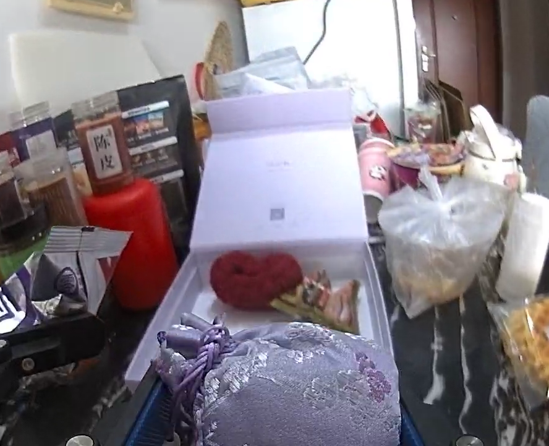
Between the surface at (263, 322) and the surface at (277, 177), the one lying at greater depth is the surface at (277, 177).
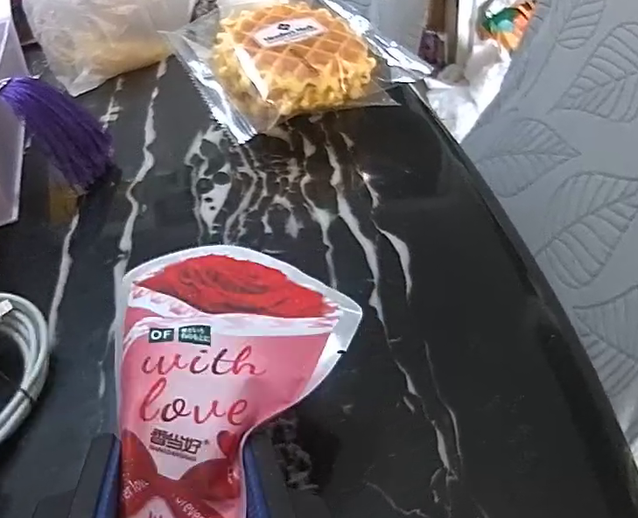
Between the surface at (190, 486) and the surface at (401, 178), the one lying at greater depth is the surface at (401, 178).
